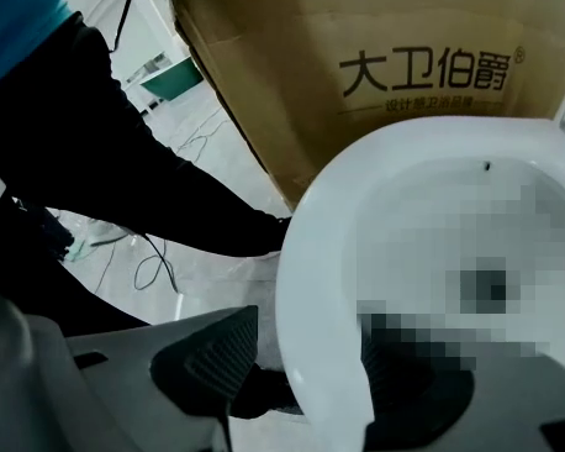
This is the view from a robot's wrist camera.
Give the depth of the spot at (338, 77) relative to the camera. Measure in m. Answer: About 0.252 metres
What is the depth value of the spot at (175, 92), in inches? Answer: About 109.8 inches
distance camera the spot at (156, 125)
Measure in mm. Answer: About 2333 millimetres
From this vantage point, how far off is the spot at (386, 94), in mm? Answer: About 257 millimetres
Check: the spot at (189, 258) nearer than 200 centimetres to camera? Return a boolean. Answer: True
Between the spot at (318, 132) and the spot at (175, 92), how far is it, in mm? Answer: About 3930 millimetres
